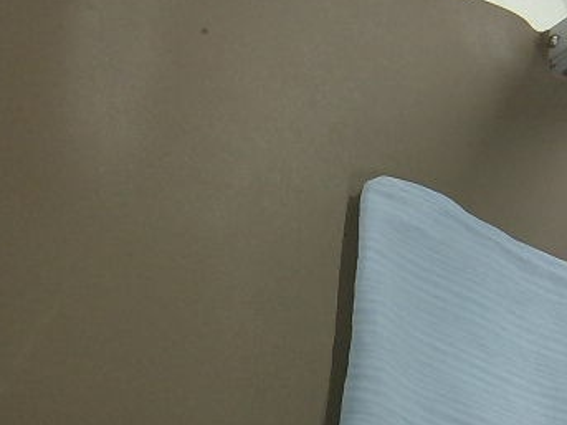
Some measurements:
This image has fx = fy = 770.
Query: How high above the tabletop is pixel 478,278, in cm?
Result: 0.0 cm.
